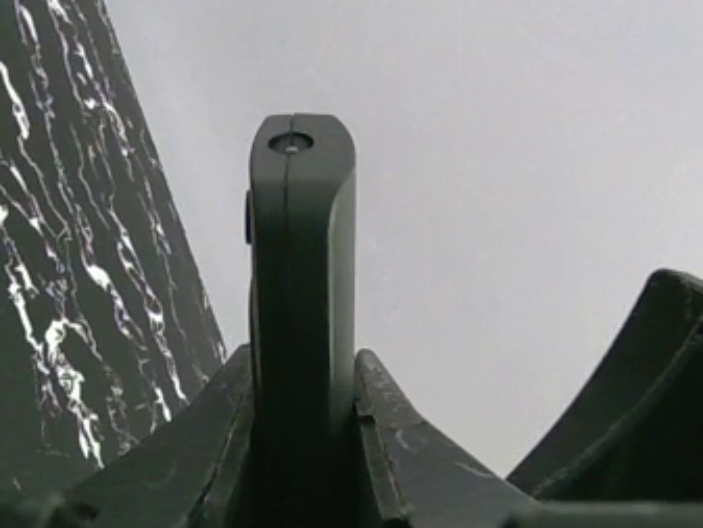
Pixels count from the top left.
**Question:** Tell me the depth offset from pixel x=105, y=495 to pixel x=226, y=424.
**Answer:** About 2.4 centimeters.

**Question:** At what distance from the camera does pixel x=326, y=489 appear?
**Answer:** About 10.2 centimeters.

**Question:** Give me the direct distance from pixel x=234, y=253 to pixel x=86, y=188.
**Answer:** About 23.7 centimeters.

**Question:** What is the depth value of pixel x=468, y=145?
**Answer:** About 75.3 centimeters.

